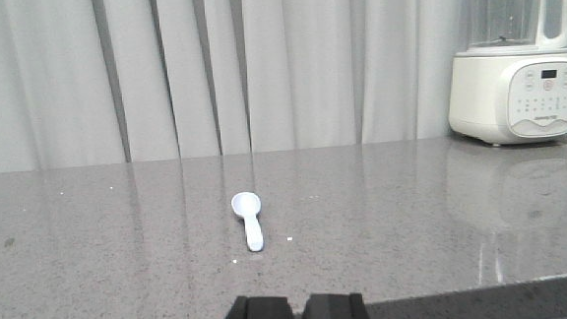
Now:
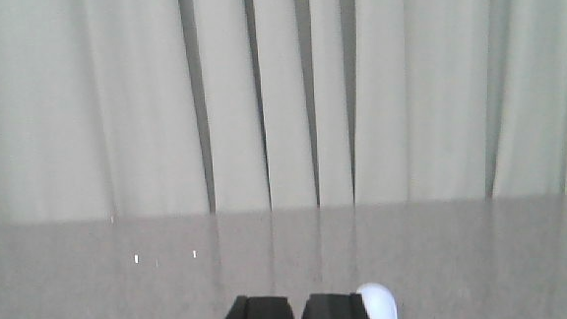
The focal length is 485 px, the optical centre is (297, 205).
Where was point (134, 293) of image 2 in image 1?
[61, 213]
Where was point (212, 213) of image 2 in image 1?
[128, 162]
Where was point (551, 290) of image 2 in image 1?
[374, 193]
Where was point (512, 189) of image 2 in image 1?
[376, 137]
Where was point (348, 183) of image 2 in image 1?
[245, 135]
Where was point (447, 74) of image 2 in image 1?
[320, 43]
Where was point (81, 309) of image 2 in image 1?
[17, 224]
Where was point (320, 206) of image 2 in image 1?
[223, 154]
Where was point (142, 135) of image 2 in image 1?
[61, 95]
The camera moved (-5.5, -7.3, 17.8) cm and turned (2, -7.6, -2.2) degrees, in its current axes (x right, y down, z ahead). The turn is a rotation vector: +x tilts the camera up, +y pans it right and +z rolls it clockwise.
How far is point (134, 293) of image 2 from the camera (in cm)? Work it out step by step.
Match in image 1: (61, 213)
Lens distortion: small
Corrected for the turn = (61, 213) rotated by (-2, 7.6, 2.2) degrees = (136, 222)
Shift in y = 222 − 293 = -71 px
Pixels from centre = 222 − 205 = 17 px
Depth = (focal length × move down − pixels from centre × move ahead) ÷ shift = (485 × (-7.3) − 17 × 17.8) ÷ (-71) = (-3540.5 − 302.6) ÷ (-71) = -3843.1 ÷ (-71) = 54.1 cm
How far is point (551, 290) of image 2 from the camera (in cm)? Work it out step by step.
Match in image 1: (374, 193)
Lens distortion: small
Corrected for the turn = (374, 193) rotated by (-2, 7.6, 2.2) degrees = (442, 214)
Shift in x = 442 − 551 = -109 px
Pixels from centre = 442 − 297 = 145 px
Depth = (focal length × move right − pixels from centre × move ahead) ÷ shift = (485 × (-5.5) − 145 × 17.8) ÷ (-109) = (-2667.5 − 2581) ÷ (-109) = -5248.5 ÷ (-109) = 48.2 cm
